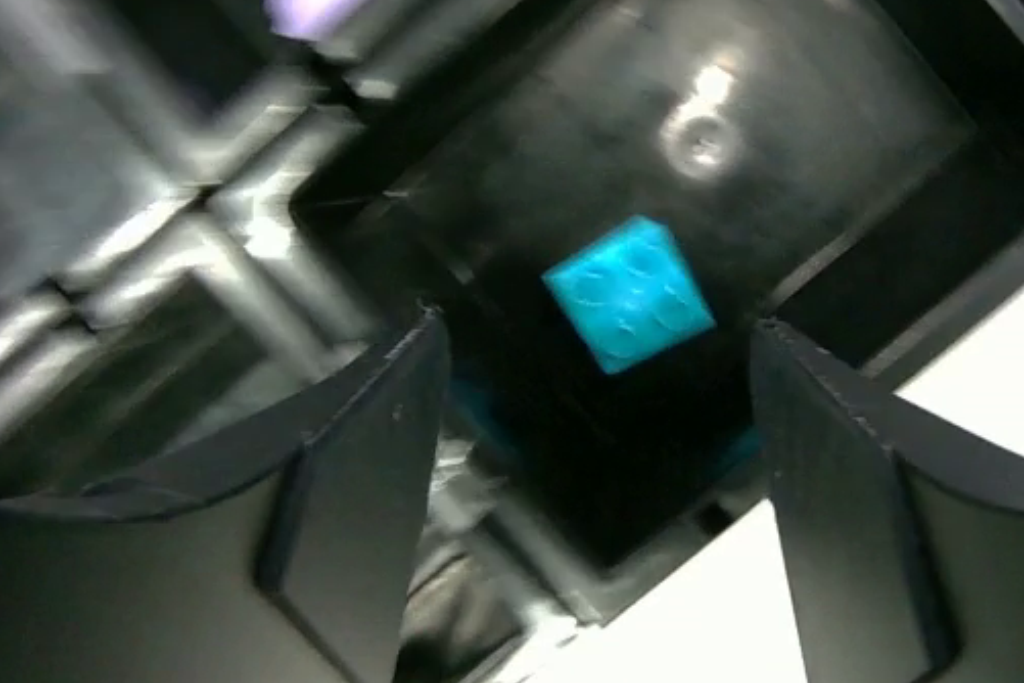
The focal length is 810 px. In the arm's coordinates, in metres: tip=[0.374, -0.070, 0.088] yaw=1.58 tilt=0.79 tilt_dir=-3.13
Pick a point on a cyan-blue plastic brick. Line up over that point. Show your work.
Cyan-blue plastic brick: pixel (630, 293)
Spot straight below the gripper: (601, 287)
Error right in the image ~ 0.008 m
Error up in the image ~ -0.002 m
Image right, in the arm's axes = (cos(yaw), sin(yaw)) = (cos(1.58), sin(1.58)) = (-0.009, 1.000)
Image up, in the arm's axes = (-sin(yaw), cos(yaw)) = (-1.000, -0.009)
Move = error right * image right + error up * image up = 0.008 * (-0.009, 1.000) + (-0.002) * (-1.000, -0.009) = (0.002, 0.008) m
Goal = tip + move = (0.374, -0.070) + (0.002, 0.008) = (0.376, -0.062) m
Length of the move = sqrt(0.002**2 + 0.008**2) = 0.008 m
Already lined up (within 0.02 m)? 0.008 < 0.02, so yes
